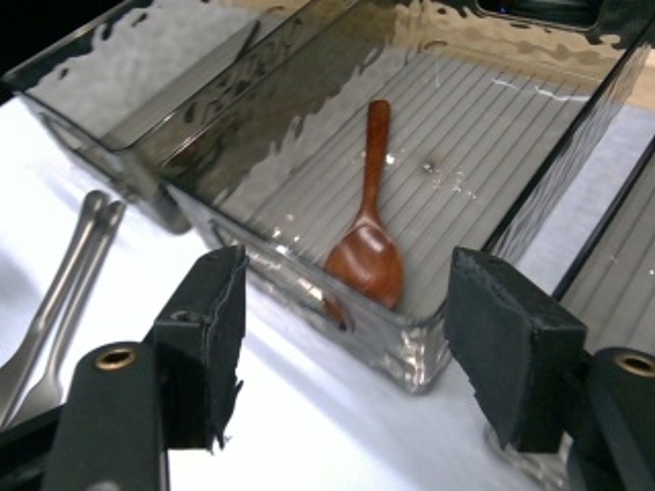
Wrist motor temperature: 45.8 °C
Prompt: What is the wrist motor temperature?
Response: The wrist motor temperature is 45.8 °C.

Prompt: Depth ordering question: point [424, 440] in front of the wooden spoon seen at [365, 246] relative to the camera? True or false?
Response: true

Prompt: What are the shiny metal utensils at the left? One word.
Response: Spoons

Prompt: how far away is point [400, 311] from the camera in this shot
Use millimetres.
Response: 233 millimetres

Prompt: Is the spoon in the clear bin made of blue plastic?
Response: No, the spoon in the bin is brown and looks wooden.

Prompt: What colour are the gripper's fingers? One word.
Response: Black

